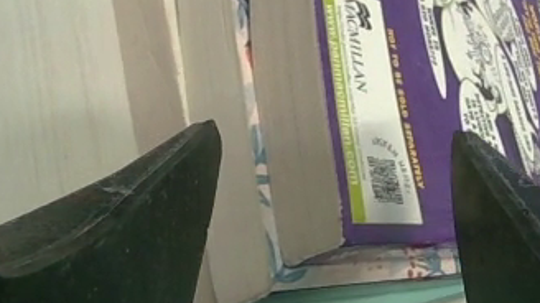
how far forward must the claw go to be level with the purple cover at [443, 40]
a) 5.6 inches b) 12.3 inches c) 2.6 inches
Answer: c
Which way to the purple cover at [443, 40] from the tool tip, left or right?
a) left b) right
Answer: b
